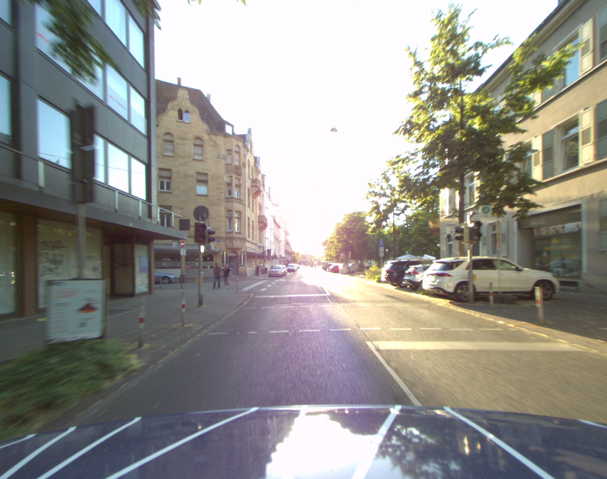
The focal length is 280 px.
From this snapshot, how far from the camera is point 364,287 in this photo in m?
18.2

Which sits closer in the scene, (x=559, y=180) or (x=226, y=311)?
(x=226, y=311)

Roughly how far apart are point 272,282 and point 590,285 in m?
20.3

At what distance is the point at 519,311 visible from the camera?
881 cm

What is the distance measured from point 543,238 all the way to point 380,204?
529 inches

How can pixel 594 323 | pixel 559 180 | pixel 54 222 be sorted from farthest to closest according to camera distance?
1. pixel 559 180
2. pixel 54 222
3. pixel 594 323

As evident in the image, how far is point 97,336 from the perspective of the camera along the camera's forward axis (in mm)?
3922

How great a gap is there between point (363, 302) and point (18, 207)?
35.0 feet

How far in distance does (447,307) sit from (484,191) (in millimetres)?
5440

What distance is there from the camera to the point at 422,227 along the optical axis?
140ft

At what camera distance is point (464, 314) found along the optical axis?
28.5ft

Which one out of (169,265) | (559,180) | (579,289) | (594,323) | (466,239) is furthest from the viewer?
(169,265)

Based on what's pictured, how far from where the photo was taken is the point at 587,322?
7081 mm

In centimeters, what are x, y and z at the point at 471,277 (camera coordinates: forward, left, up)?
(999, -611, -142)

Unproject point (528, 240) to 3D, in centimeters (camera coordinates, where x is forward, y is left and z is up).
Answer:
(1616, -1312, -12)

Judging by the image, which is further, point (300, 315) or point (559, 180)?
point (559, 180)

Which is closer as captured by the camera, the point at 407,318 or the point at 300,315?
the point at 407,318

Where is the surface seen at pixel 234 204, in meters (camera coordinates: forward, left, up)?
(31.82, 7.84, 3.74)

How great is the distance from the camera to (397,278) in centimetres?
1740

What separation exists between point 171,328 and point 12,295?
4027 millimetres

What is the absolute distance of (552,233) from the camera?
1395 cm

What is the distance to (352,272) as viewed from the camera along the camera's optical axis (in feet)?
138

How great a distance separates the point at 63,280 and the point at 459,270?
13710 millimetres
